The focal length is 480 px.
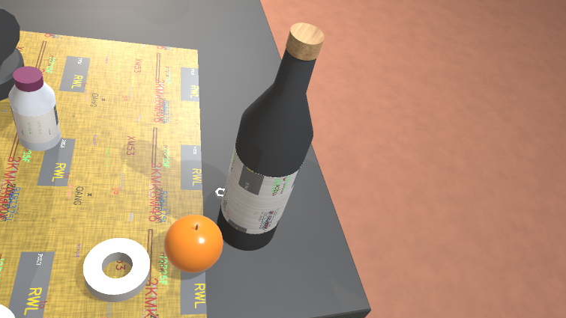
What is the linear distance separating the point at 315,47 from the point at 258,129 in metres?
0.102

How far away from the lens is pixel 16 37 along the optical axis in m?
0.636

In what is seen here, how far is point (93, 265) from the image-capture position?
529 mm

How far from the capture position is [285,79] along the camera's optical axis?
0.434 m

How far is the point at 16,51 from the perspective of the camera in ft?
2.258

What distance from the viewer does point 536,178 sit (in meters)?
1.850

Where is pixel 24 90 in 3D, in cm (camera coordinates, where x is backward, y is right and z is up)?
(-56.5, -29.7, 7.9)

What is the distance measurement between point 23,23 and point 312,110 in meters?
1.148

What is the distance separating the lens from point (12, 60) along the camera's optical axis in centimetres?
67.4

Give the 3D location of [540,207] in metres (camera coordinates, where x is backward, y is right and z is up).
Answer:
(-1.748, 0.939, -0.178)

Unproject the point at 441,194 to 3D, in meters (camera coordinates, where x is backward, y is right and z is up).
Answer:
(-1.674, 0.553, -0.125)

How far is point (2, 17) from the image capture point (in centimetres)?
60.4

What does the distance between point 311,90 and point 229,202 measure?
1.366 metres

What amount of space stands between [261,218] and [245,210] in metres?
0.022

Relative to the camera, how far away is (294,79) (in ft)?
1.412

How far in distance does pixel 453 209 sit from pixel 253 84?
108.3cm

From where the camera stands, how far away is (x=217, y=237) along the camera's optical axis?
0.547m
